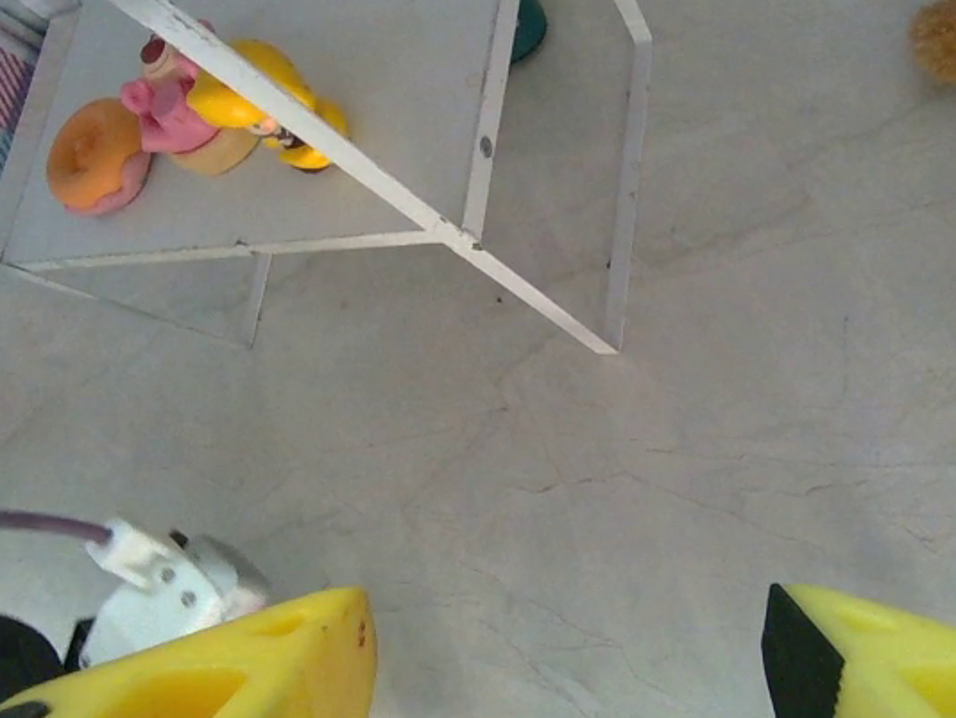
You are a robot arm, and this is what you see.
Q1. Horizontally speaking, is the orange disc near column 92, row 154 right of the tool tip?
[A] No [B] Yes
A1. [A] No

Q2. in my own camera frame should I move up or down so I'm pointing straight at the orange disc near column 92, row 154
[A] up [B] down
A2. [A] up

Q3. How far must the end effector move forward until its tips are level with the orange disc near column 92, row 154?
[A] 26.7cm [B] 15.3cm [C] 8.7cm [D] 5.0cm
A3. [A] 26.7cm

